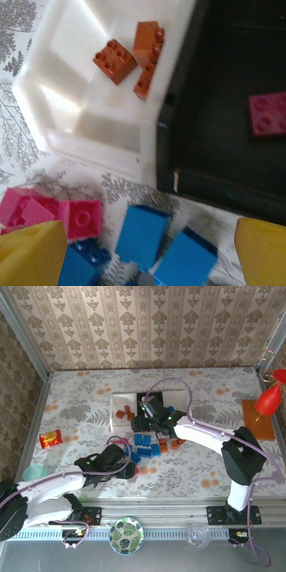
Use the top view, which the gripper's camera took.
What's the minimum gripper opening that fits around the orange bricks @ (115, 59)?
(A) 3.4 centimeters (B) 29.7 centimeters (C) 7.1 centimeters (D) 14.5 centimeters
A
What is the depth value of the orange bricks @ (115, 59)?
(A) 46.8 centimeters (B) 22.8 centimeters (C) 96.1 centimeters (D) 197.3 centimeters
B
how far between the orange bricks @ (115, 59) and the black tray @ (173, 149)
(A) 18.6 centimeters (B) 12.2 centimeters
B
